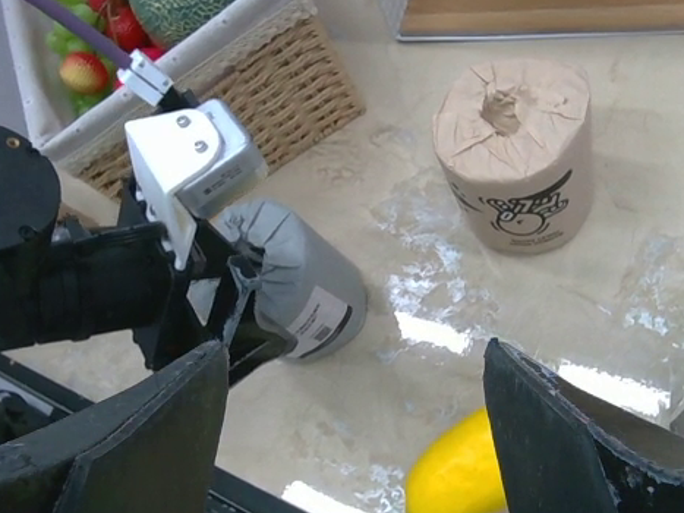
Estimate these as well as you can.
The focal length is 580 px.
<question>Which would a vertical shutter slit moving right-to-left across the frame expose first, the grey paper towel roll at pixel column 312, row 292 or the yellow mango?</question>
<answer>the yellow mango</answer>
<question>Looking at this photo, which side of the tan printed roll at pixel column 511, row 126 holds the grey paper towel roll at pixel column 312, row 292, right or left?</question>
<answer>left</answer>
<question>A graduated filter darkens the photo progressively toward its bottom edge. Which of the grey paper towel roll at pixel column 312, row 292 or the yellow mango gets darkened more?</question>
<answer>the yellow mango</answer>
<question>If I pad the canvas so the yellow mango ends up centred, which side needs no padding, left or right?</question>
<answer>left</answer>
